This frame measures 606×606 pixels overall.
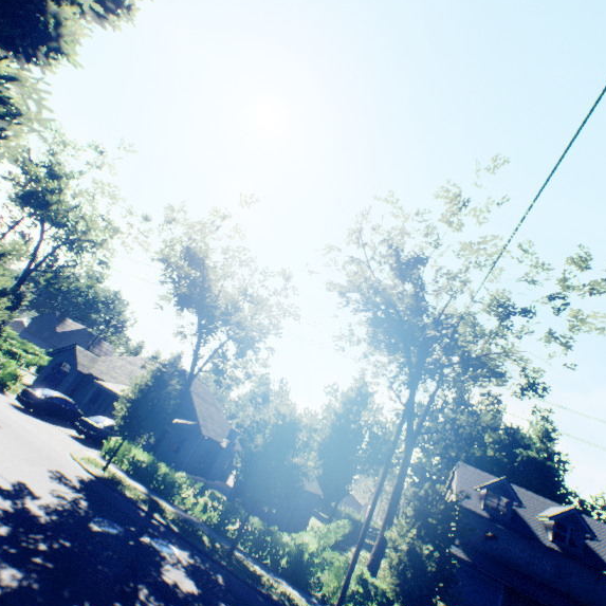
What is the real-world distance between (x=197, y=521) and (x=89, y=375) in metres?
25.5

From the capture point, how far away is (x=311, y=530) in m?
22.0

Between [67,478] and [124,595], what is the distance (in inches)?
312

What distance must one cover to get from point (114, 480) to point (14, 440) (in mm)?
4689

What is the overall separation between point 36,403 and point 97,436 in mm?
4328

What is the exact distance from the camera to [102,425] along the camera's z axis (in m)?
22.5

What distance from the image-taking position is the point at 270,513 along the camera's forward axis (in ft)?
83.9

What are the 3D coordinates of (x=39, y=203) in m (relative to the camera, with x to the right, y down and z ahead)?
(-25.55, -9.56, 33.68)

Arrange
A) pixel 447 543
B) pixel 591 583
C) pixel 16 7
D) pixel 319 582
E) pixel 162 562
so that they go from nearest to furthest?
pixel 16 7 < pixel 162 562 < pixel 447 543 < pixel 319 582 < pixel 591 583

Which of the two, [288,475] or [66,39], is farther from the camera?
[288,475]

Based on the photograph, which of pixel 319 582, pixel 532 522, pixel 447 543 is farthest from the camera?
pixel 532 522

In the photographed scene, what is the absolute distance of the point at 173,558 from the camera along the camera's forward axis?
11566 millimetres

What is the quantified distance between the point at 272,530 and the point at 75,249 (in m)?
41.4

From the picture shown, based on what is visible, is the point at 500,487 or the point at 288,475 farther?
the point at 500,487

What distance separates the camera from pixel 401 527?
12.5m

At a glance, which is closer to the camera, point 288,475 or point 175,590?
point 175,590

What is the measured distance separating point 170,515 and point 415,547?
10.9 meters

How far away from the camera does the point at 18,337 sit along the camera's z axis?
238ft

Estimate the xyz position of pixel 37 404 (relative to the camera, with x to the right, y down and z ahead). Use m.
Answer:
(-17.05, 6.58, 21.77)

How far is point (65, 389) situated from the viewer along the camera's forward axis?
3399cm

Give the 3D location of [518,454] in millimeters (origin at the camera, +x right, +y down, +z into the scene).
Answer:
(37392, 26286, 57004)

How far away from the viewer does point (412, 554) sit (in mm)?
12096

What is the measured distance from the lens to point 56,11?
26.3 feet
